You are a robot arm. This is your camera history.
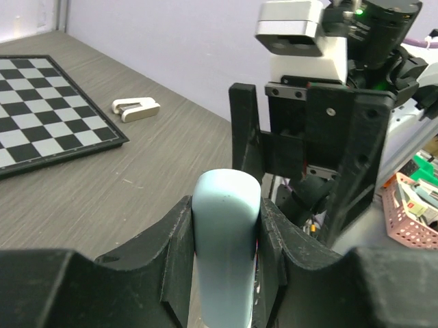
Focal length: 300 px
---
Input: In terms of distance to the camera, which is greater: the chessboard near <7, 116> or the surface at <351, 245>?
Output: The surface at <351, 245>
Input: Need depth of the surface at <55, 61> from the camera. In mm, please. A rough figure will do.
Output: 721 mm
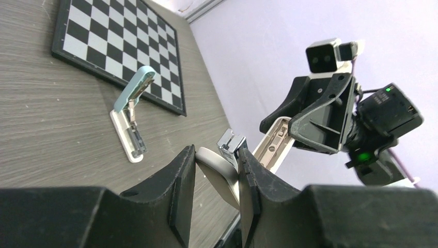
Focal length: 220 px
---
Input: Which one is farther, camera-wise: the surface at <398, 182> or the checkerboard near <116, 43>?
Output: The checkerboard near <116, 43>
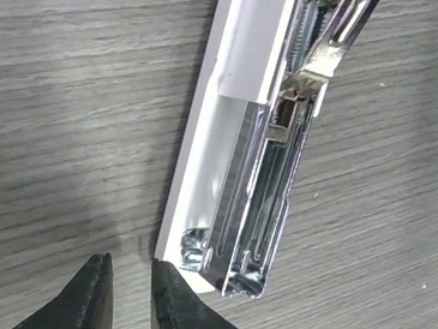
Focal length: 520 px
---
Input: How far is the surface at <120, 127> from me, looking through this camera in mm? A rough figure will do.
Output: 148 mm
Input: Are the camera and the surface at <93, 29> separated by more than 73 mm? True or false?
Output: True
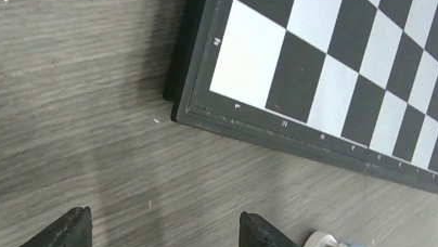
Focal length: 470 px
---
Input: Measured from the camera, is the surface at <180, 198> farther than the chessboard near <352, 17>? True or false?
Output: False
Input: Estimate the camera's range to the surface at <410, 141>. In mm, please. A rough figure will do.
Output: 333 mm
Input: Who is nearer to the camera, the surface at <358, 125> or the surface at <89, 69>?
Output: The surface at <89, 69>
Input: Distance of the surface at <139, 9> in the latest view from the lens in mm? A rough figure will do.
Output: 176 mm
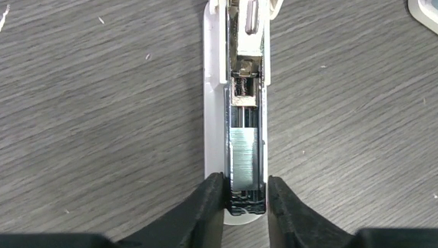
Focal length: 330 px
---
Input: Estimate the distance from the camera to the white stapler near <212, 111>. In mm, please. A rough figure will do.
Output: 152 mm
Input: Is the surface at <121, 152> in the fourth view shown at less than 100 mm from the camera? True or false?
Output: False
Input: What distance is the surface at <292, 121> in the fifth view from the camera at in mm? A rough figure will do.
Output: 167 mm
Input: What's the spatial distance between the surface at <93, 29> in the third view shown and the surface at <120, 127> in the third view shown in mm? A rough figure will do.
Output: 28 mm
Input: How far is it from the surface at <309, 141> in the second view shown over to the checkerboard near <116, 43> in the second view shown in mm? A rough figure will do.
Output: 416 mm
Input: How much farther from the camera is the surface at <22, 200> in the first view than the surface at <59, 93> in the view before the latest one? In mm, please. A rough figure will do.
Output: 278 mm
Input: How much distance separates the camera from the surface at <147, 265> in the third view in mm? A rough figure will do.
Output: 165 mm
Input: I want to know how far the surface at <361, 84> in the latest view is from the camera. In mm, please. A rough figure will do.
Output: 174 mm
